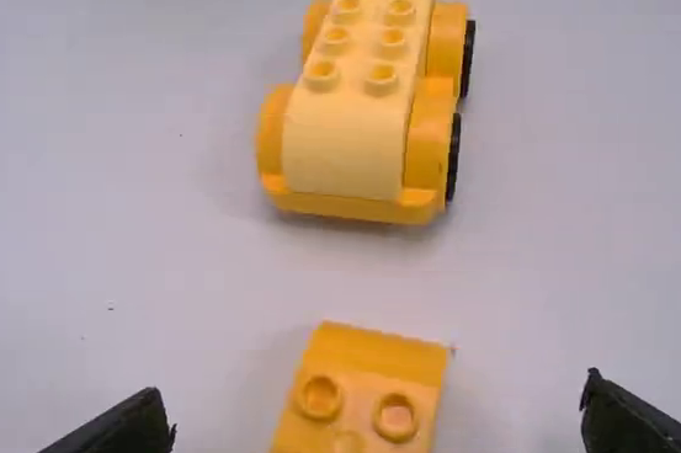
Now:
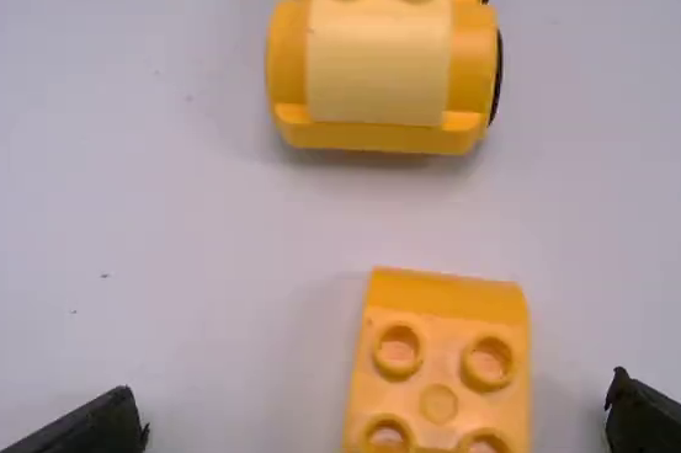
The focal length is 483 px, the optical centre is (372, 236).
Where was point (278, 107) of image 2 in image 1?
[264, 178]
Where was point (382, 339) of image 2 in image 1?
[308, 387]
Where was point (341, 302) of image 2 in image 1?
[299, 349]
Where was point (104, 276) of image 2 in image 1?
[108, 309]
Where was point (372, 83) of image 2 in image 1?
[337, 162]
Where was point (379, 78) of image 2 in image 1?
[343, 158]
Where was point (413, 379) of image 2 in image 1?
[329, 425]
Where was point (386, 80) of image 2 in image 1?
[349, 160]
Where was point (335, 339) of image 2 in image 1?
[288, 382]
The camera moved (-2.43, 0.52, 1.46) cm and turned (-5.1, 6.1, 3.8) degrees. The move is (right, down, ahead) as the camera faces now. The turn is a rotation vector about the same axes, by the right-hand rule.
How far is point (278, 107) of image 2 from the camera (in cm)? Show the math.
Match in image 1: (264, 178)
Lens distortion: small
Without the rotation = (264, 178) rotated by (5.1, -6.1, -3.8) degrees = (201, 141)
Shift in x = 201 - 278 = -77 px
Pixels from centre = 201 - 372 = -171 px
Depth = (focal length × move right - pixels from centre × move ahead) / shift = (483 × (-2.43) - (-171) × 1.46) / (-77) = (-1173.69 - (-249.66)) / (-77) = -924.03 / (-77) = 12.0 cm
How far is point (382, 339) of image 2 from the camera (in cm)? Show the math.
Match in image 1: (308, 387)
Lens distortion: small
Without the rotation = (308, 387) rotated by (5.1, -6.1, -3.8) degrees = (266, 349)
Shift in x = 266 - 382 = -116 px
Pixels from centre = 266 - 372 = -106 px
Depth = (focal length × move right - pixels from centre × move ahead) / shift = (483 × (-2.43) - (-106) × 1.46) / (-116) = (-1173.69 - (-154.76)) / (-116) = -1018.93 / (-116) = 8.8 cm
